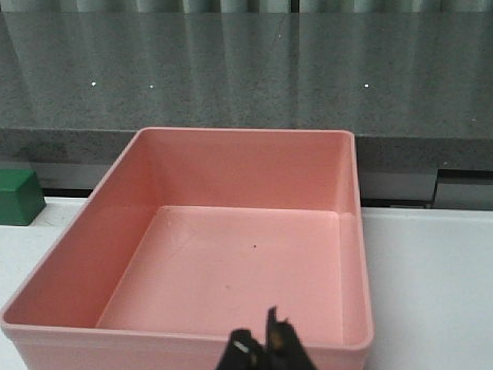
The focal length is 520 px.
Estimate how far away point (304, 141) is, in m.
0.576
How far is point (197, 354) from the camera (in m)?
0.334
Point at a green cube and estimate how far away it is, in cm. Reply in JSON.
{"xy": [11, 195], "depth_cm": 59.8}
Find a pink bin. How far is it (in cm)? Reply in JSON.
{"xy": [211, 226], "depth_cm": 60.2}
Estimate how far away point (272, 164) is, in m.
0.597
